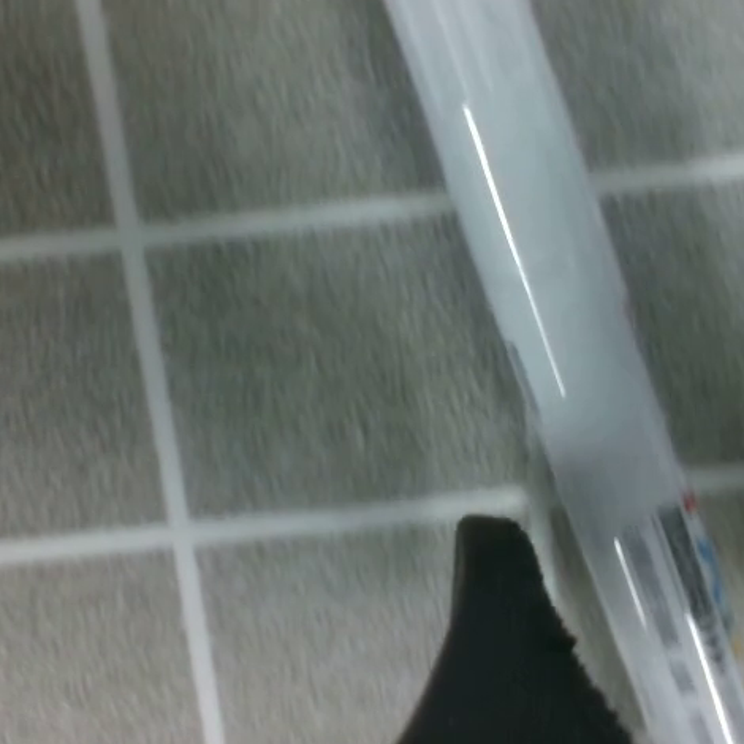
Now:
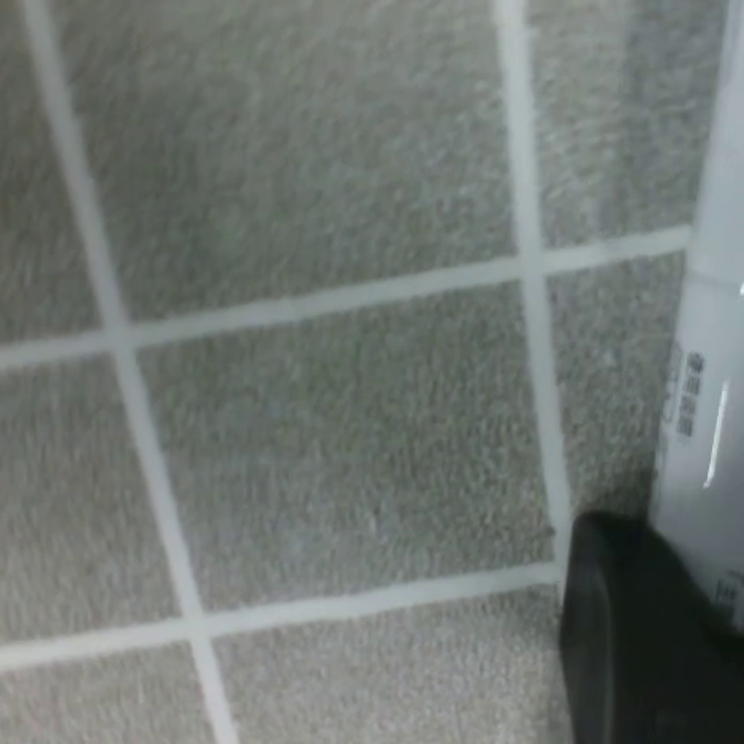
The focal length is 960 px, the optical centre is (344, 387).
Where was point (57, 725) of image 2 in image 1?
[33, 628]
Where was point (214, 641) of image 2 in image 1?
[197, 550]
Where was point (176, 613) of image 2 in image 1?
[162, 518]
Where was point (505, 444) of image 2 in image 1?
[490, 368]
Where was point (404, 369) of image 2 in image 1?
[400, 288]
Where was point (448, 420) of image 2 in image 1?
[438, 340]
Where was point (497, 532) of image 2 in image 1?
[477, 455]
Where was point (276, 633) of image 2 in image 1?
[258, 545]
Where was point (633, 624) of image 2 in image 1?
on the gripper
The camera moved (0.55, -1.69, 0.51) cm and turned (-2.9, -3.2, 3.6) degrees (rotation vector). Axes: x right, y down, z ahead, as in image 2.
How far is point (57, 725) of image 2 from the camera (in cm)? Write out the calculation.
In image 1: (33, 628)
Lens distortion: small
Corrected for the turn = (33, 628) rotated by (2.9, 3.2, -3.6) degrees = (108, 590)
Parallax in y = 590 - 725 = -135 px
Pixels from centre = 590 - 387 = 203 px
Depth = (focal length × move down - pixels from centre × move ahead) / parallax = (960 × (-1.69) - 203 × 0.51) / (-135) = (-1622.4 - 103.53) / (-135) = -1725.93 / (-135) = 12.8 cm
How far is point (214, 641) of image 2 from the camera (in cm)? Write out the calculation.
In image 1: (197, 550)
Lens distortion: small
Corrected for the turn = (197, 550) rotated by (2.9, 3.2, -3.6) degrees = (261, 507)
Parallax in y = 507 - 641 = -134 px
Pixels from centre = 507 - 387 = 120 px
Depth = (focal length × move down - pixels from centre × move ahead) / parallax = (960 × (-1.69) - 120 × 0.51) / (-134) = (-1622.4 - 61.2) / (-134) = -1683.6 / (-134) = 12.6 cm
